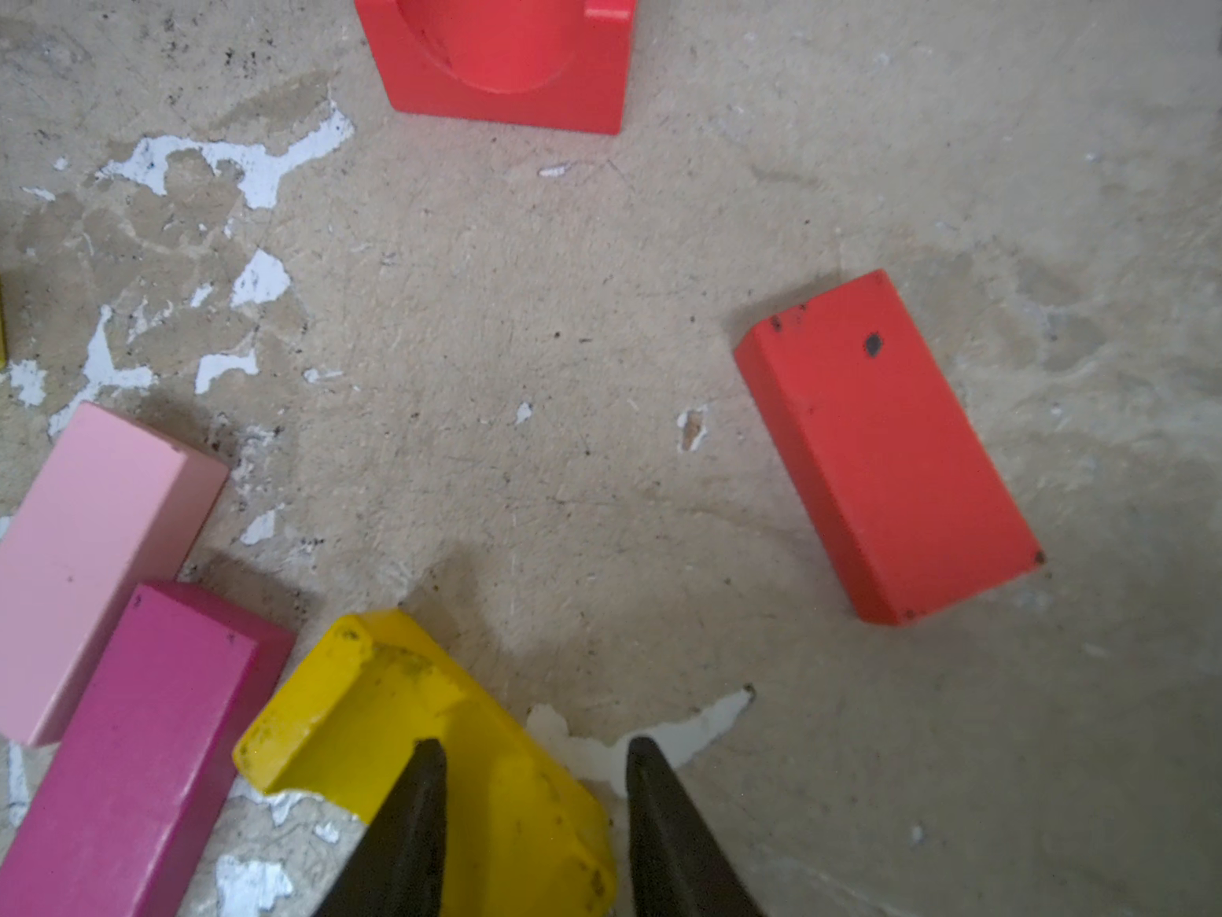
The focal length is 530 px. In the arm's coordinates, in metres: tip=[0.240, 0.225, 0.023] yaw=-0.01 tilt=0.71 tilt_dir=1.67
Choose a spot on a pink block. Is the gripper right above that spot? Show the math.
Pink block: at (75, 565)
Going straight down, the gripper lands at: (528, 771)
Offset right in the picture ≈ -0.091 m
Offset up in the picture ≈ 0.034 m
Picture right, in the arm's axes = (cos(yaw), sin(yaw)) = (cos(-0.01), sin(-0.01)) = (1.000, -0.010)
Picture up, in the arm's axes = (-sin(yaw), cos(yaw)) = (0.010, 1.000)
Move = offset right × picture right + offset up × picture up = -0.091 × (1.000, -0.010) + 0.034 × (0.010, 1.000) = (-0.091, 0.035) m
New position = tip + move = (0.240, 0.225) + (-0.091, 0.035) = (0.149, 0.260) m
Distance to move = √((-0.091)² + 0.035²) = 0.097 m
Lined up (within 0.02 m)? 0.097 ≥ 0.02, so no
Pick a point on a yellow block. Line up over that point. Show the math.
Yellow block: at (369, 719)
Going straight down, the gripper lands at: (528, 771)
Offset right in the picture ≈ -0.027 m
Offset up in the picture ≈ 0.009 m
Picture right, in the arm's axes = (cos(yaw), sin(yaw)) = (cos(-0.01), sin(-0.01)) = (1.000, -0.010)
Picture up, in the arm's axes = (-sin(yaw), cos(yaw)) = (0.010, 1.000)
Move = offset right × picture right + offset up × picture up = -0.027 × (1.000, -0.010) + 0.009 × (0.010, 1.000) = (-0.027, 0.009) m
New position = tip + move = (0.240, 0.225) + (-0.027, 0.009) = (0.213, 0.234) m
Distance to move = √((-0.027)² + 0.009²) = 0.028 m
Lined up before moving (within 0.02 m)? 0.028 ≥ 0.02, so no
